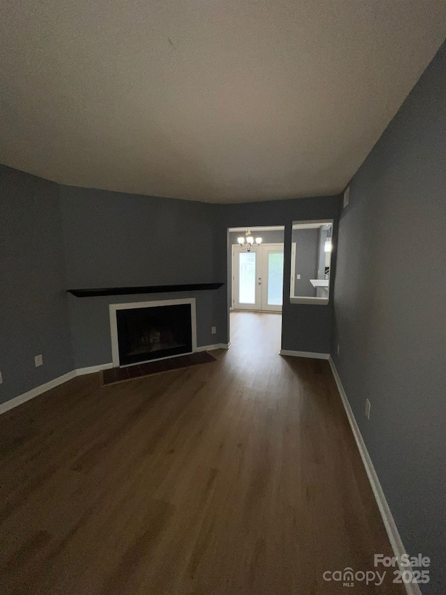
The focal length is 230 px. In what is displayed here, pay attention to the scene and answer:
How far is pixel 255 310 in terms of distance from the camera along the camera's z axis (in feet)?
24.2

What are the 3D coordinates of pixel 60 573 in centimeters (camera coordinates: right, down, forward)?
(-78, 133, 112)

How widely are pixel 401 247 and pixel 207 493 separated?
6.29 feet

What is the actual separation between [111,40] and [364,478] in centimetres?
283

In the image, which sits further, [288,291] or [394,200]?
[288,291]

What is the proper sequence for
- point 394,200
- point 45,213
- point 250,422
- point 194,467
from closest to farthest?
point 394,200
point 194,467
point 250,422
point 45,213

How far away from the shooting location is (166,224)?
352 centimetres

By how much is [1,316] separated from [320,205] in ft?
13.4

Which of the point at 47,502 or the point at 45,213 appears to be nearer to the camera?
the point at 47,502

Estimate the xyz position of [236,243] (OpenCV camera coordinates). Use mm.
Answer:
(416, -1663, 7117)

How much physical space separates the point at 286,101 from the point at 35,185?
108 inches

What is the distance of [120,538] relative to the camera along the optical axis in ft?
4.15

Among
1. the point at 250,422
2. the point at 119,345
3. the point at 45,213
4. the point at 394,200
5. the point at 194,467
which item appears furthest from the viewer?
the point at 119,345

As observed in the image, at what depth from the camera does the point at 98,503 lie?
4.79ft

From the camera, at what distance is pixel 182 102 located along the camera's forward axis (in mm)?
1354

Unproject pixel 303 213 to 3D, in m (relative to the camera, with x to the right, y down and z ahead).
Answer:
(1.20, -1.26, 3.48)

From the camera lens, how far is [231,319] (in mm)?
6340

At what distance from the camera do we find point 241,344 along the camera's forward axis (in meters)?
4.45

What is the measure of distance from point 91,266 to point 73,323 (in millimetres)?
802

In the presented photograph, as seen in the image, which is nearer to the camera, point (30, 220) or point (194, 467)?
point (194, 467)

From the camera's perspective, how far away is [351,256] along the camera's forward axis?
2.41 meters

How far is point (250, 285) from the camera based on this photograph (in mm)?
7383

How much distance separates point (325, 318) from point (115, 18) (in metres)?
3.63
